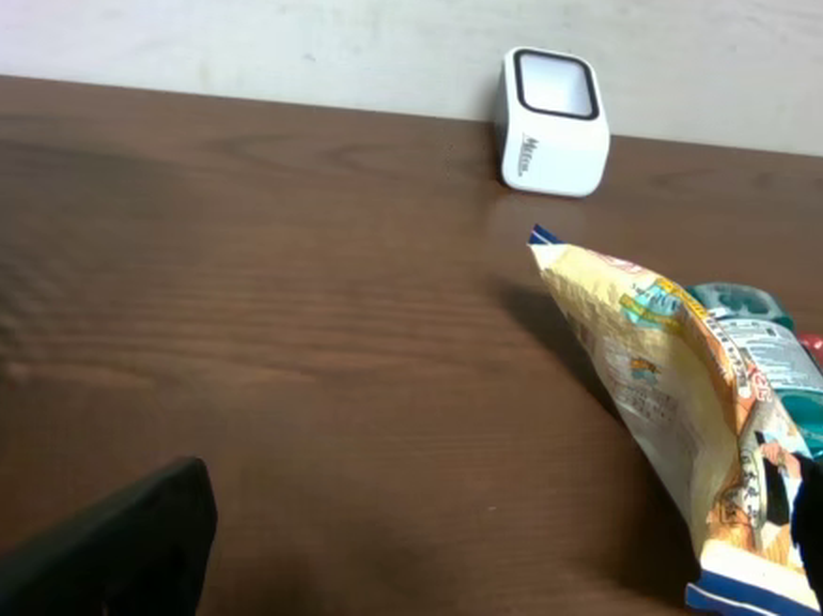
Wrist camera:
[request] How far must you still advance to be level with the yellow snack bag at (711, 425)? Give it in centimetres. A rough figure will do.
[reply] 12 cm.
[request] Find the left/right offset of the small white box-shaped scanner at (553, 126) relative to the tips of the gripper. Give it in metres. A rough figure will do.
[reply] 0.04 m to the right.
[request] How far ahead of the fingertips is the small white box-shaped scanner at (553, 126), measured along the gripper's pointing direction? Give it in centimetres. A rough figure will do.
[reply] 43 cm.
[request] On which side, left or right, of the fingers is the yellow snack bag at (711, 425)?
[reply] Right.
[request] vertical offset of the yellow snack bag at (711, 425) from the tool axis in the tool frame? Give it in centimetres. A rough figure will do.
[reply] 8 cm down.
